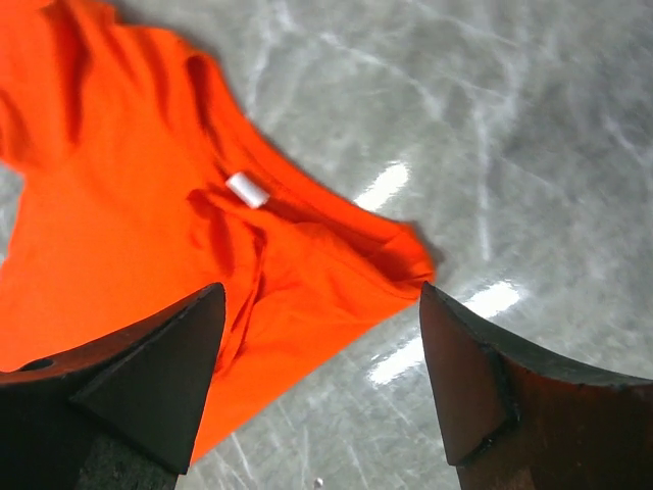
Find the depth of point (x=71, y=17).
29.3 cm

How far from the camera would you say the white label at (x=246, y=189) is?
26.0 cm

What is the distance between the camera and point (x=316, y=211)?
25.9 cm

Can you estimate how far the white label at (x=246, y=189) is from point (x=28, y=125)?
26.2 cm

